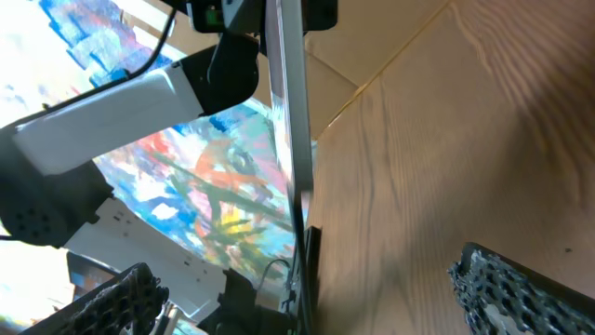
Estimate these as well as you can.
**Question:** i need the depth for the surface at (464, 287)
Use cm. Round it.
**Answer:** roughly 9 cm

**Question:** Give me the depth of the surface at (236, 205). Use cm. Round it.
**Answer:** roughly 124 cm

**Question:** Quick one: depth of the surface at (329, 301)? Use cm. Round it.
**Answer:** roughly 47 cm

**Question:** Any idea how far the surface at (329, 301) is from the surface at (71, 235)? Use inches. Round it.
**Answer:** roughly 14 in

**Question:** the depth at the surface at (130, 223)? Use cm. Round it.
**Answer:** roughly 38 cm

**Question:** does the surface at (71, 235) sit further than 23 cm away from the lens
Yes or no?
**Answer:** yes

